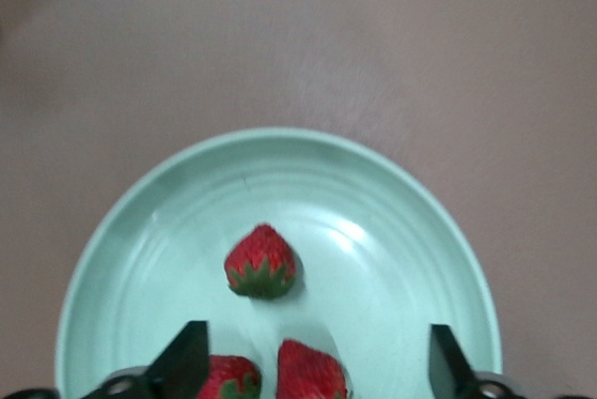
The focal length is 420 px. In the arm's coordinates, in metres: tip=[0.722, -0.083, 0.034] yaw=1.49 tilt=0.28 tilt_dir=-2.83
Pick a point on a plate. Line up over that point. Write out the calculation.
Plate: at (427, 244)
Going straight down, the gripper lands at: (332, 336)
Offset right in the picture: about 0.047 m
Offset up in the picture: about 0.043 m
Picture right, in the arm's axes = (cos(yaw), sin(yaw)) = (cos(1.49), sin(1.49)) = (0.081, 0.997)
Picture up, in the arm's axes = (-sin(yaw), cos(yaw)) = (-0.997, 0.081)
Move = offset right * picture right + offset up * picture up = 0.047 * (0.081, 0.997) + 0.043 * (-0.997, 0.081) = (-0.039, 0.050) m
New position = tip + move = (0.722, -0.083) + (-0.039, 0.050) = (0.683, -0.033) m
Distance to move = sqrt((-0.039)^2 + 0.050^2) = 0.063 m
Lined up to begin with (within 0.02 m)? 0.063 >= 0.02, so no
